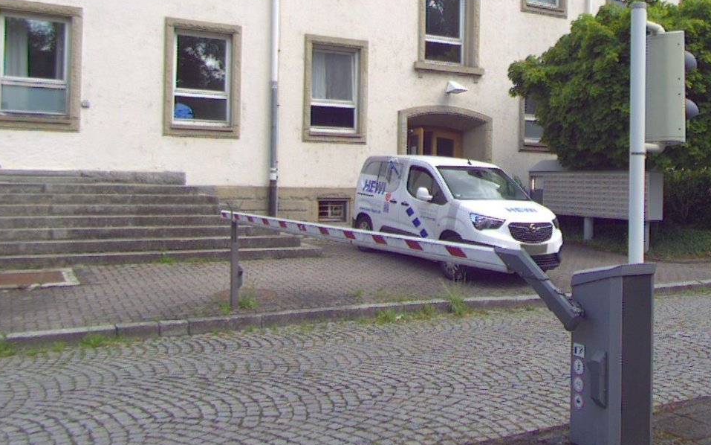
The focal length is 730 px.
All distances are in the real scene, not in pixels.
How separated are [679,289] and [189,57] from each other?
13.7m

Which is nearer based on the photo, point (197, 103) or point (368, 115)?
point (368, 115)

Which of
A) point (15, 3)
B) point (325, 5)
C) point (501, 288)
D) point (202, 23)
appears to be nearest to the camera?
point (501, 288)

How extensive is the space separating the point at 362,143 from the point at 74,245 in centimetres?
725

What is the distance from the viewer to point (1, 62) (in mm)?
14195

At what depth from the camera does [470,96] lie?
1788cm

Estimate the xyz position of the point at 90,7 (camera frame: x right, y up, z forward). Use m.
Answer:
(-5.01, 3.92, 14.07)

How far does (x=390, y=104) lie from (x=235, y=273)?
25.5 feet

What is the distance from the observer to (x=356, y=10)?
16.4 meters

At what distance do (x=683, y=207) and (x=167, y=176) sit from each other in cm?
1346

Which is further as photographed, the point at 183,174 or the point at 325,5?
the point at 325,5

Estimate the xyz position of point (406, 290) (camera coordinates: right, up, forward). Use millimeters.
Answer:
(689, -844, 9628)

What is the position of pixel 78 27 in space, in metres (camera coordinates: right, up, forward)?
(-5.21, 3.56, 14.05)

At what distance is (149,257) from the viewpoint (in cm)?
1137

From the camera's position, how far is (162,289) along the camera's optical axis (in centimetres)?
923

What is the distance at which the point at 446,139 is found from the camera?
67.5ft

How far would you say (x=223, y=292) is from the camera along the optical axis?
8.88m

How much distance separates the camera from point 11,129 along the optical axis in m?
13.7

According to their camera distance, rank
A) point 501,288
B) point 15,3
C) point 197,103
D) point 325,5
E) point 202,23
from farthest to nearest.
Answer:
point 197,103, point 325,5, point 202,23, point 15,3, point 501,288

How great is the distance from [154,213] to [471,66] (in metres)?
8.97

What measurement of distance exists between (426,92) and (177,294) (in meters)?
9.89

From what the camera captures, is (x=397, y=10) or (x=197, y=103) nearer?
(x=397, y=10)

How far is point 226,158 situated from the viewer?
15.4 meters
